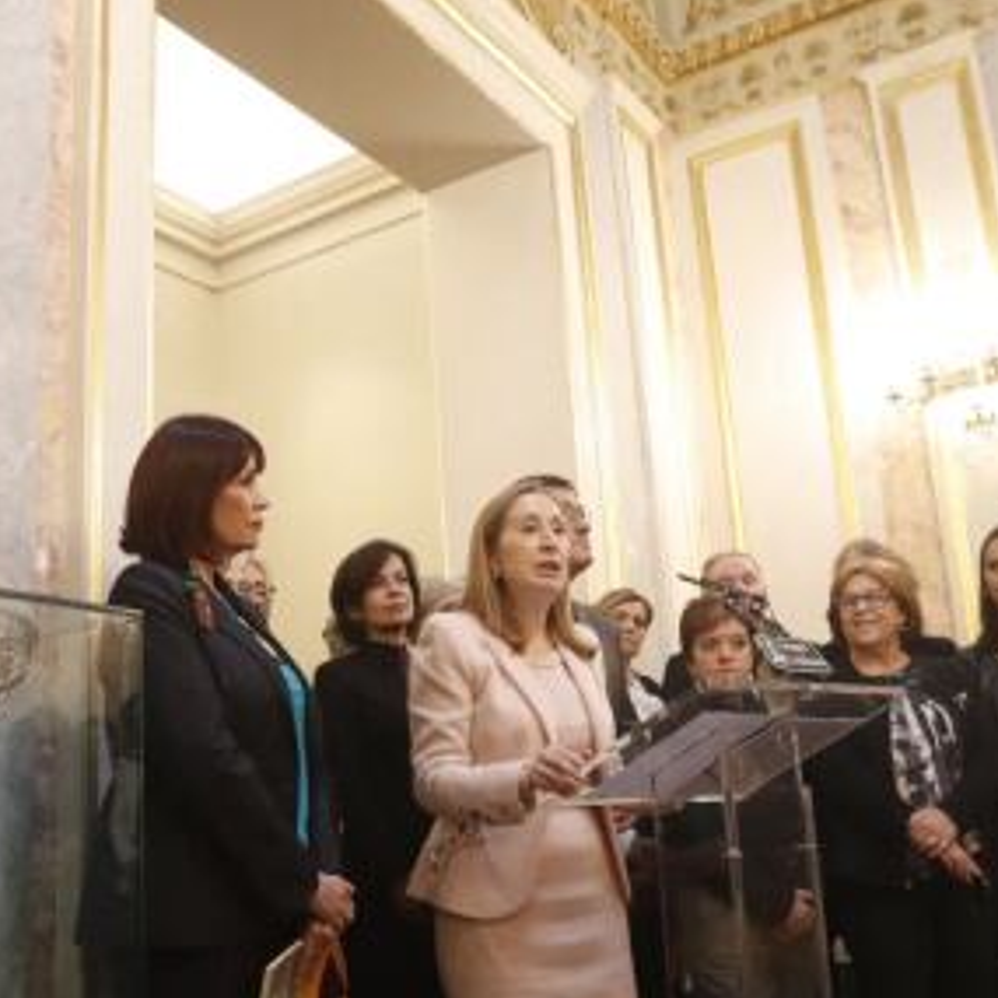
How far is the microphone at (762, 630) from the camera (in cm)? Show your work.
Edges: (679, 578), (827, 676)
Actual span parallel to the image plane: about 39.5 cm
Apparent span = sqrt((827 - 679)^2 + (676 - 578)^2) = 178 px
Focal length: about 1320 px
Depth = focal length * actual span / apparent span = 1320 * 39.5 / 178 = 292.9 cm
